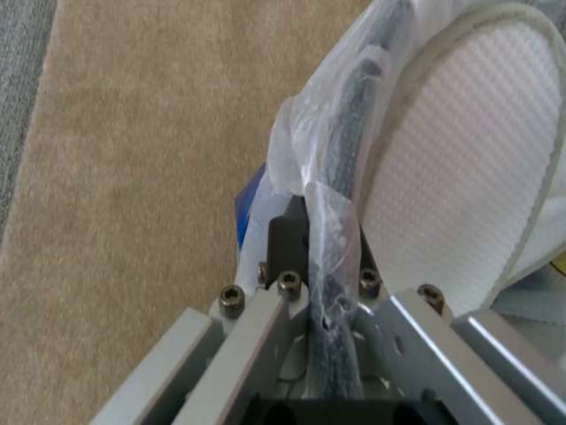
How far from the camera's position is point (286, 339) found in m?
0.09

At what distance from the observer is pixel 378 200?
0.503ft

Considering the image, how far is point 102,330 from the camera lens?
36.8 cm

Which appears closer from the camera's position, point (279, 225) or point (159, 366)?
point (159, 366)

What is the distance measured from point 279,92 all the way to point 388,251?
0.37m

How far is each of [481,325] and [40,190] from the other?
500 millimetres

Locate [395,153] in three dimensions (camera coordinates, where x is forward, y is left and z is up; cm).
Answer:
(14.7, -5.9, 2.3)

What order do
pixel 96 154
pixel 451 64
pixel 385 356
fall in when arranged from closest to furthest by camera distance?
pixel 385 356 → pixel 451 64 → pixel 96 154

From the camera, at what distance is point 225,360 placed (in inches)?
2.68

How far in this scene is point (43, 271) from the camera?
370 millimetres

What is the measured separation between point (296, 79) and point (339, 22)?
141mm

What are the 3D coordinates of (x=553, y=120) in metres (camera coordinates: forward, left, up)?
(0.159, -0.153, 0.039)

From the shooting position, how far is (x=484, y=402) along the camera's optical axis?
0.184 feet

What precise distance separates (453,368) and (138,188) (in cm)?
43.6

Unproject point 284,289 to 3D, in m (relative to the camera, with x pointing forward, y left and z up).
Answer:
(0.094, -0.001, -0.019)

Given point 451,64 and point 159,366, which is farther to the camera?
point 451,64

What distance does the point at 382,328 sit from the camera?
0.285 ft

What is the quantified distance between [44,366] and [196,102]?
0.34 m

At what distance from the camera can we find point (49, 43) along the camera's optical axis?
0.44 meters

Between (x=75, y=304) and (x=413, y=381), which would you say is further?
(x=75, y=304)

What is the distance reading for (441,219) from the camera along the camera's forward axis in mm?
168

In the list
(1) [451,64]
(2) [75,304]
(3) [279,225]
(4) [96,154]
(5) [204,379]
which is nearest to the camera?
(5) [204,379]

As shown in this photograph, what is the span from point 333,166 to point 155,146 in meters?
0.40
